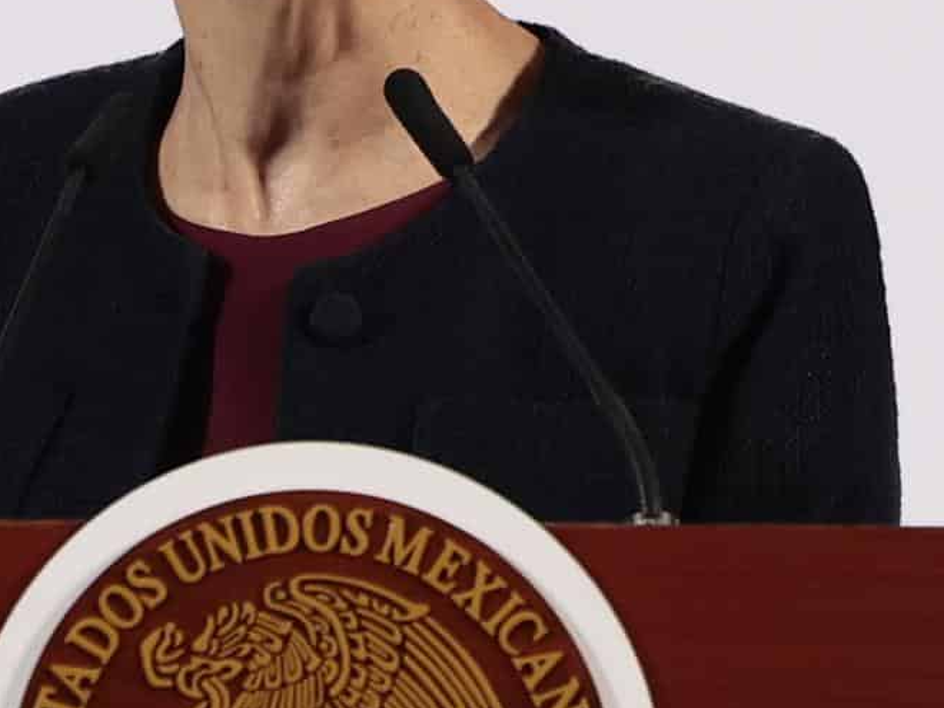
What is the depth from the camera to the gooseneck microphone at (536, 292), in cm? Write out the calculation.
Edge pixels: (399, 69), (667, 524)
Physical span across the line of sight ~ 16.3 cm
Span in pixels = sqrt((667 - 399)**2 + (524 - 69)**2) = 528 px
Focal length ~ 19910 px
Depth = focal length * physical span / span in pixels = 19910 * 16.3 / 528 = 614.6 cm
